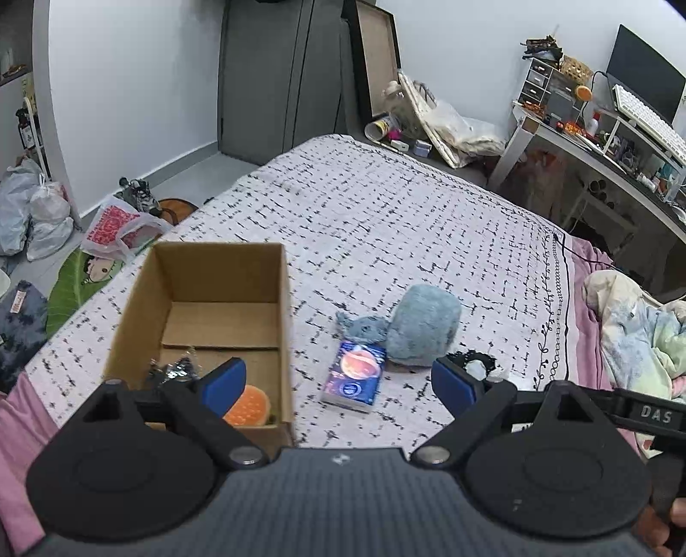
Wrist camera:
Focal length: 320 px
Let me know the depth of pixel <302, 386>. Answer: About 326mm.
I'm trying to figure out if pixel <543, 322> or pixel <121, 140> is closer to the camera. Which? Answer: Pixel <543, 322>.
Depth reading at pixel <478, 98>? Answer: About 957mm.
Depth of pixel <488, 94> from the viewer? Answer: About 924mm.
